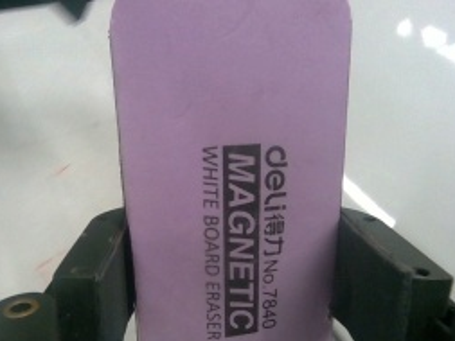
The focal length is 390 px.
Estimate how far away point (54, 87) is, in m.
0.354
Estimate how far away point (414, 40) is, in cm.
42.7
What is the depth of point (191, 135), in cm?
7.7
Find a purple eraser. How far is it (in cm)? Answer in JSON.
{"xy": [231, 67], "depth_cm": 7.5}
